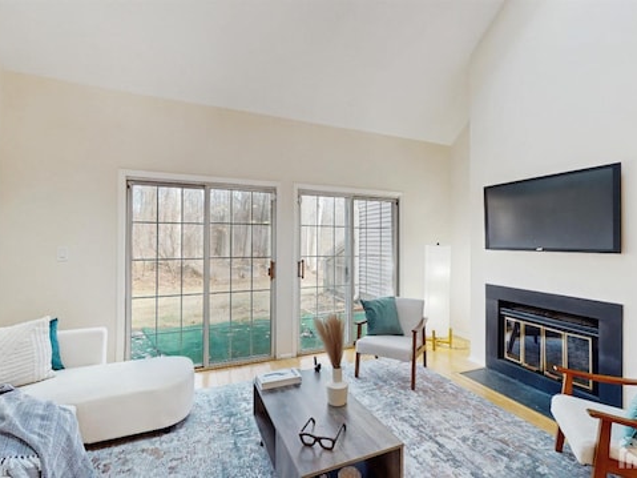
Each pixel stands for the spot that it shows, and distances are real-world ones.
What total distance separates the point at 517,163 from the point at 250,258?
2.98m

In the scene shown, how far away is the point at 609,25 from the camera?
2583 millimetres

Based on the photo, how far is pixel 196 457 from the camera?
2259mm

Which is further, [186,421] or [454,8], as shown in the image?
[454,8]

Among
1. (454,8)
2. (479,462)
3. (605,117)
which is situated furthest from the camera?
(454,8)

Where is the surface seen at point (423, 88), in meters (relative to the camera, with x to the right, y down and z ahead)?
(1.28, -1.81, 4.14)

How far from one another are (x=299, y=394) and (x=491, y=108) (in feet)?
11.0

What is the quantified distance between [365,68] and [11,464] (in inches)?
159

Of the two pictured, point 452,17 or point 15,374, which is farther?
point 452,17

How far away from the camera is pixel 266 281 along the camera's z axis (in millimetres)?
4098

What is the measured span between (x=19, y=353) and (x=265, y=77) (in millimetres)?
3091

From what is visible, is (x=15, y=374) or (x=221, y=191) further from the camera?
(x=221, y=191)

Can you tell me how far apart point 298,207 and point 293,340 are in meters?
1.59

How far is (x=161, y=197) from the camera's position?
3666mm

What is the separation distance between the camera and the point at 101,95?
344 centimetres

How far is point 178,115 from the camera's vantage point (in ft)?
12.1

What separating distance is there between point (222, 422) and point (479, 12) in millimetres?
4471

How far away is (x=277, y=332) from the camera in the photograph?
4088mm

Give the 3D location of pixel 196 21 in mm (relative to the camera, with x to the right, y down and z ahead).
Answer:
(-1046, -1867, 3050)

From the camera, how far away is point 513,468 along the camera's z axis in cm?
206

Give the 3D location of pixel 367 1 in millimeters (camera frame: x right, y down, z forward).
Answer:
(455, -2157, 3155)

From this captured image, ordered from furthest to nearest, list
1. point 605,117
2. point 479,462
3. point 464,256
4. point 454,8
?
point 464,256 → point 454,8 → point 605,117 → point 479,462

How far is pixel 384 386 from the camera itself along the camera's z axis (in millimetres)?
3271
